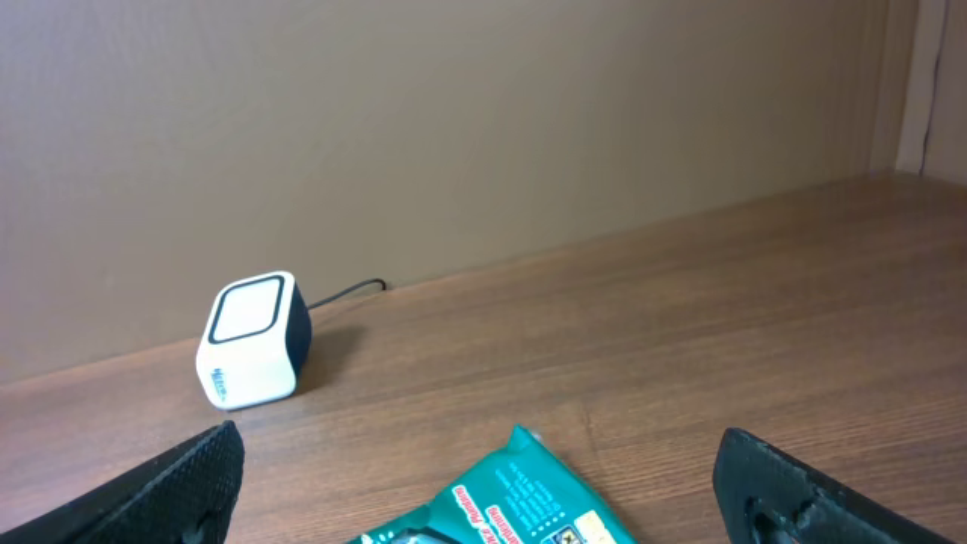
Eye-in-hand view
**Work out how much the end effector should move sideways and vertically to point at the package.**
Right: 2.1cm and down: 15.6cm.

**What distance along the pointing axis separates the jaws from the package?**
12.0cm.

